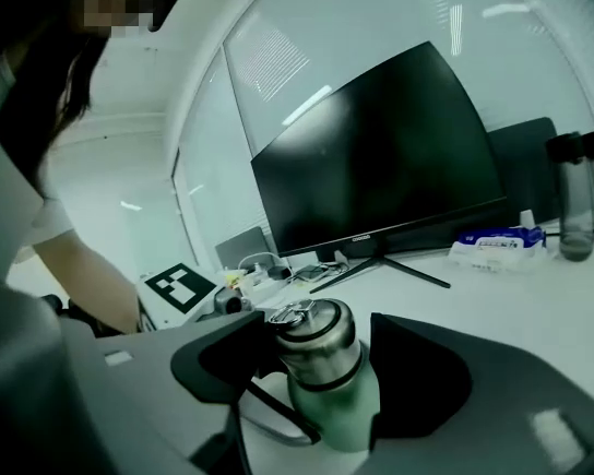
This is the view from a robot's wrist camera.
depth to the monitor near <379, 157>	287 millimeters
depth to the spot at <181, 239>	2271 millimeters
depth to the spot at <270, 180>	509 millimeters
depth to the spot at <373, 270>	404 millimeters
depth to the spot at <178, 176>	1991 millimeters
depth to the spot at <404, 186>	271 millimeters
